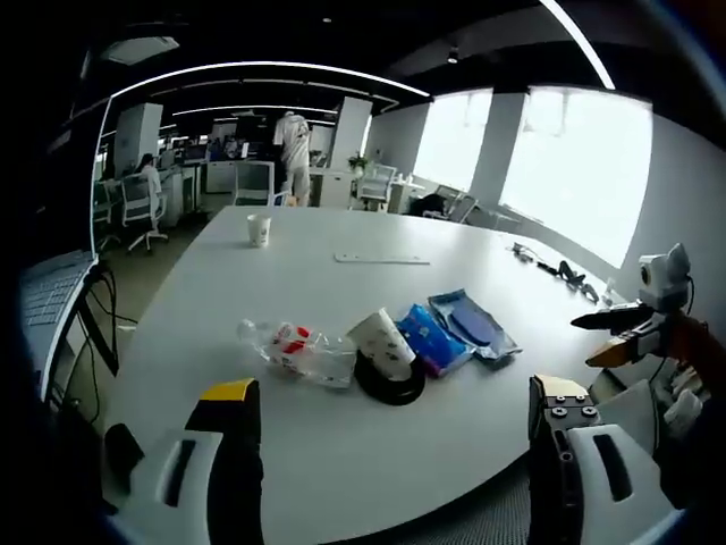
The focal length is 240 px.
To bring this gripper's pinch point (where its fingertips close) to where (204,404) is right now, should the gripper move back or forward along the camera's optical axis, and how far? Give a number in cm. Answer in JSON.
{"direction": "back", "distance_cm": 5.6}

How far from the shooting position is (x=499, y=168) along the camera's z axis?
2.677 meters

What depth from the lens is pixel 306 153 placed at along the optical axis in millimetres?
2307

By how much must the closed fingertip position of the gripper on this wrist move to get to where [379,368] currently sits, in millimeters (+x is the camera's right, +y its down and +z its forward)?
(-8, 65, 178)

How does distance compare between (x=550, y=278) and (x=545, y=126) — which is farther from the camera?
(x=545, y=126)

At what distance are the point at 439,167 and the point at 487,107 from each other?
1410 mm

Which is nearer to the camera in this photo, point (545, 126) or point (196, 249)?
point (196, 249)

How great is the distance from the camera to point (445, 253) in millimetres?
864

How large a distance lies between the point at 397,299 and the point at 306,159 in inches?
97.80

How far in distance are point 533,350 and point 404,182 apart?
357.6 cm

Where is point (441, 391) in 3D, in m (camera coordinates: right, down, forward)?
(0.080, 0.163, 0.322)

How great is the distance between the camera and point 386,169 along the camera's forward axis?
126.69 inches

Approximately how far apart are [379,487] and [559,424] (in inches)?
8.54

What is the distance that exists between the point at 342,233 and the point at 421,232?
0.396 meters

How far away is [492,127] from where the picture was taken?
2.653 metres

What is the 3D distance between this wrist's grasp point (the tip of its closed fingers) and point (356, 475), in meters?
0.172

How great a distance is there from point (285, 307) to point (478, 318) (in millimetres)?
394

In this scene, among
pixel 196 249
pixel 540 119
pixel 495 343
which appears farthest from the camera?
pixel 540 119

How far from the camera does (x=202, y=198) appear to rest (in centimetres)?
330.5

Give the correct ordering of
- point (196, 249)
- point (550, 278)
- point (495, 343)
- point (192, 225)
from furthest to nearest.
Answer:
point (192, 225) → point (550, 278) → point (196, 249) → point (495, 343)

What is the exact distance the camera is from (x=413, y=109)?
4.276 meters

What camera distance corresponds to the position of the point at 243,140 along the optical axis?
2.437m

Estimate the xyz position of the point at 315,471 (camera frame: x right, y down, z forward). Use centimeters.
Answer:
(-7.5, 20.0, 18.4)

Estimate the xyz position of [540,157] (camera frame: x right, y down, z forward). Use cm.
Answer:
(178.8, -143.8, 211.0)

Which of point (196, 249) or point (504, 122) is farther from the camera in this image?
point (504, 122)

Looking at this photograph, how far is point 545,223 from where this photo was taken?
2185mm

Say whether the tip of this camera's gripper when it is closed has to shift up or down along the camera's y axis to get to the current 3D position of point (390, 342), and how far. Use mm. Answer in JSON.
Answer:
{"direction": "down", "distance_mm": 28}
